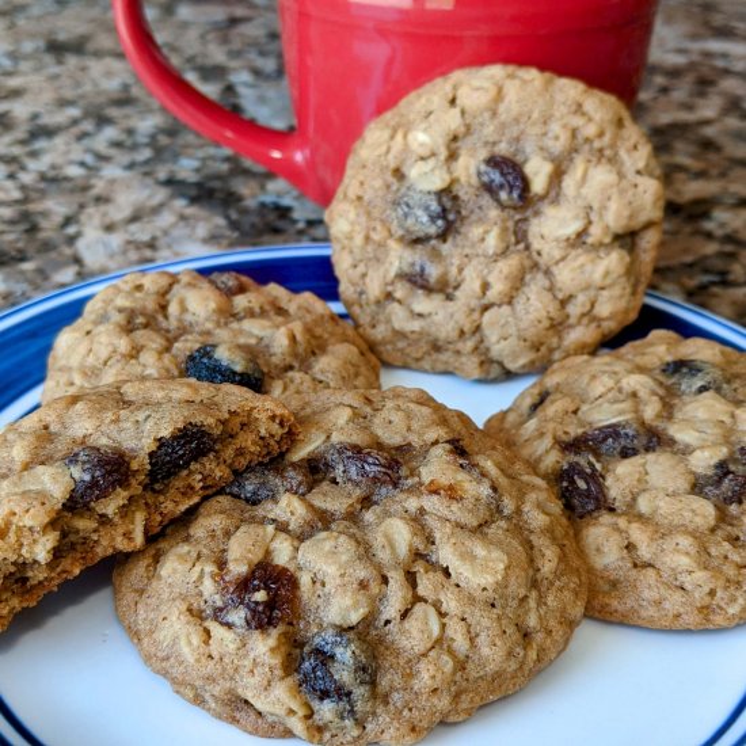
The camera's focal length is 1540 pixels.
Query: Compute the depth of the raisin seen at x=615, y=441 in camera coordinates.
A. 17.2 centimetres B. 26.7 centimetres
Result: B. 26.7 centimetres
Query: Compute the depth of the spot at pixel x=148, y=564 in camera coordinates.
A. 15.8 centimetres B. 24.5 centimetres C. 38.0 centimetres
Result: B. 24.5 centimetres
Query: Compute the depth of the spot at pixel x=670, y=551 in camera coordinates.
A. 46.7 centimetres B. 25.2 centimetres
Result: B. 25.2 centimetres
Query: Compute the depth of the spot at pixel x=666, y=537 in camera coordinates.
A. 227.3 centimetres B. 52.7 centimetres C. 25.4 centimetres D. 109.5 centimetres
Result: C. 25.4 centimetres
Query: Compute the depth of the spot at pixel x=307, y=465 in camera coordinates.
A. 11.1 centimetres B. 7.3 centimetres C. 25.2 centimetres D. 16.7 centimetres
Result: C. 25.2 centimetres
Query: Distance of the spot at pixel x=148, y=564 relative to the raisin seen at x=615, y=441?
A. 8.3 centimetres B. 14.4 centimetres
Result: A. 8.3 centimetres
